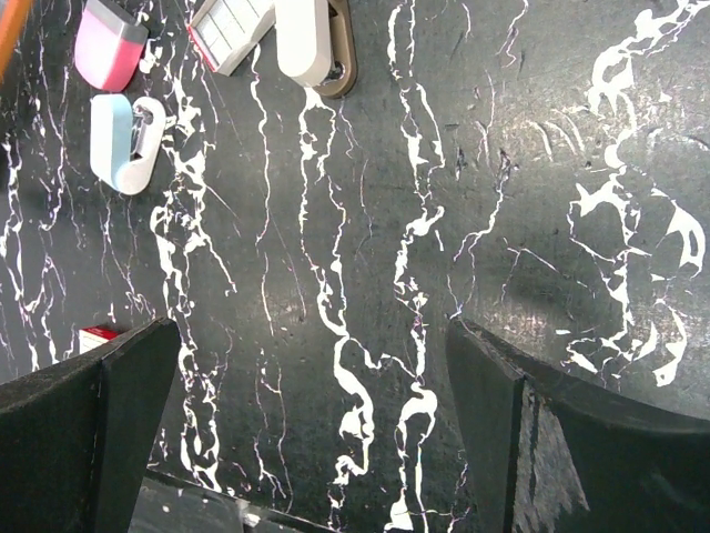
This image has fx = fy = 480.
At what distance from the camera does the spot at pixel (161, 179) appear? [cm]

33.6 cm

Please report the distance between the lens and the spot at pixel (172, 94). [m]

0.320 m

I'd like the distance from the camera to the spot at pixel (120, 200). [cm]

35.9 cm

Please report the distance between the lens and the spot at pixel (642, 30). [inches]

8.0 in

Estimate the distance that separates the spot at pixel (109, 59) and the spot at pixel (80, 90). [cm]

6.6 cm

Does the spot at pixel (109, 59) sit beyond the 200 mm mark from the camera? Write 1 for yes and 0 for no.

1

